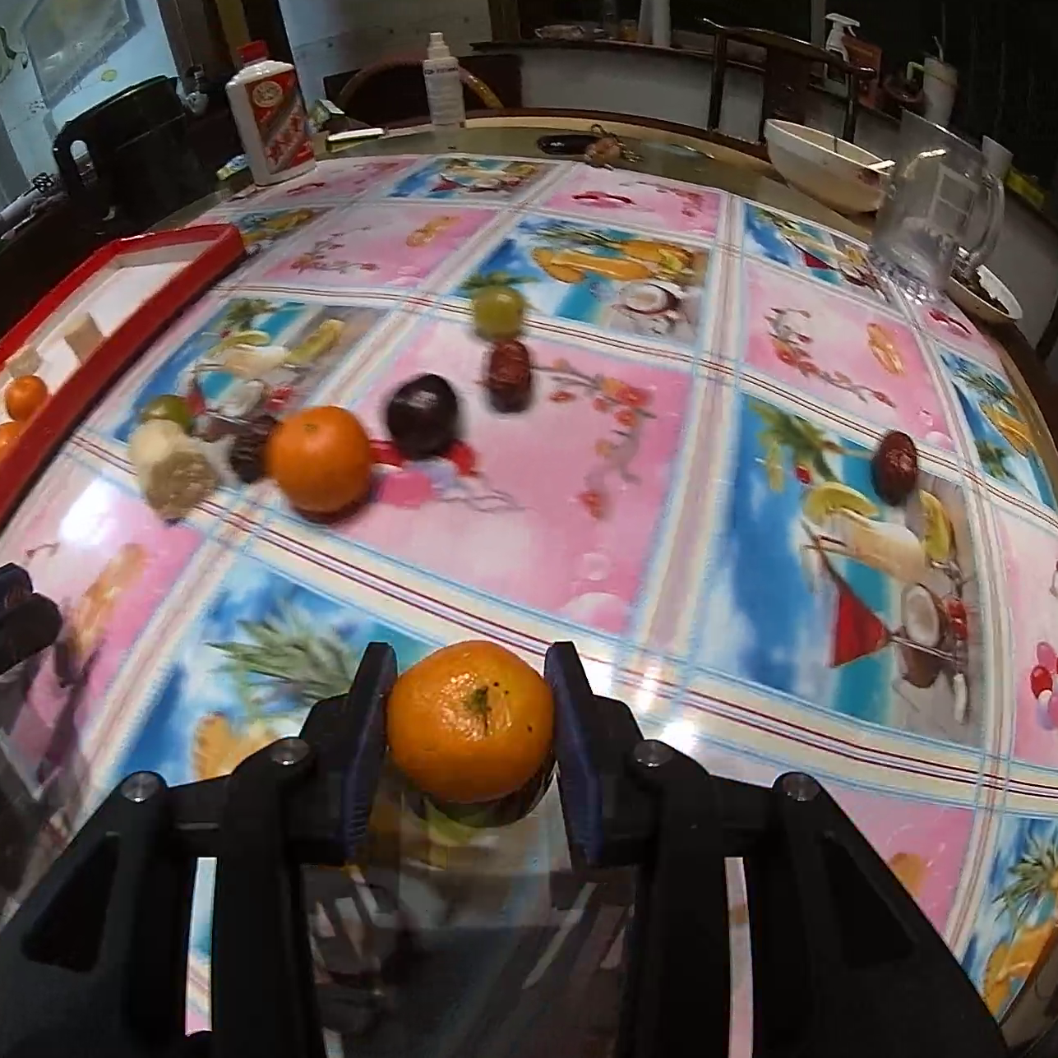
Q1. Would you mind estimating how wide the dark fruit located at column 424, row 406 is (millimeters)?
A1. 26 mm.

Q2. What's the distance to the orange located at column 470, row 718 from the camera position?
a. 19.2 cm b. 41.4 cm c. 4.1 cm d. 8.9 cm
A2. d. 8.9 cm

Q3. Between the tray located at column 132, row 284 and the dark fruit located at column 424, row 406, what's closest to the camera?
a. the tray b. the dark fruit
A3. b. the dark fruit

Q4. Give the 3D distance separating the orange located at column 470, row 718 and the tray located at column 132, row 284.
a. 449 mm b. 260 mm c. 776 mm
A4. a. 449 mm

